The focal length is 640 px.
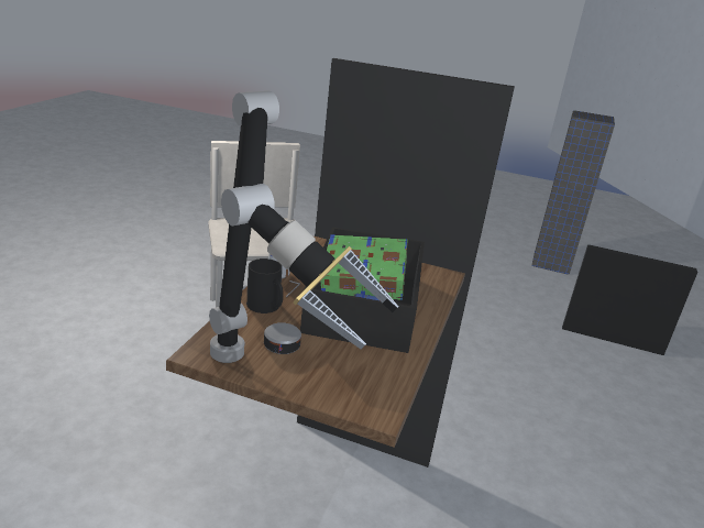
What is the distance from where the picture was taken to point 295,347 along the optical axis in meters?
1.434

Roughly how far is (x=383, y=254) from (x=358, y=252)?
6.4cm

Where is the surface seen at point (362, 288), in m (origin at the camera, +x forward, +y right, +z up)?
(1.566, 0.025, -0.061)

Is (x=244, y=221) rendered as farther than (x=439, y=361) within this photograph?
No

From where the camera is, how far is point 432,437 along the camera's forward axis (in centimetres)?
235.3

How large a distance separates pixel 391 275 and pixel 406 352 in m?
0.189

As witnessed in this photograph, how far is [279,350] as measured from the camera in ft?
4.662

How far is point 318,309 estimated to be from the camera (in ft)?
3.050

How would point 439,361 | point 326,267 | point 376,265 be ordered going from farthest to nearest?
1. point 439,361
2. point 376,265
3. point 326,267

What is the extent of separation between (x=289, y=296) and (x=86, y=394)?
1.339 meters

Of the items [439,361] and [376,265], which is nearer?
[376,265]

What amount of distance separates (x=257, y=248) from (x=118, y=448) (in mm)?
1037

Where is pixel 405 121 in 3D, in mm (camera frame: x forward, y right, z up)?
(1921, 159, 426)

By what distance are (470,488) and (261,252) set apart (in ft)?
4.263

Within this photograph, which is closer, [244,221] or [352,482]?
[244,221]

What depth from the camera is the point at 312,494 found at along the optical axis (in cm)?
222.6

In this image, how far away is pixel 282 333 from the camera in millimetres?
1441

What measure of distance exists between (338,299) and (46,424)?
153.3 centimetres

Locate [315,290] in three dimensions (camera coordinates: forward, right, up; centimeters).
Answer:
(146.2, -8.5, -6.2)

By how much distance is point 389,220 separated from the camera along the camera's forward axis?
2.065 meters

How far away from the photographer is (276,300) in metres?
1.581

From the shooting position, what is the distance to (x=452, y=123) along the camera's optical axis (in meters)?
1.880

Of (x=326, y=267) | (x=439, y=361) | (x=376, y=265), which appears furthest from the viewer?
(x=439, y=361)
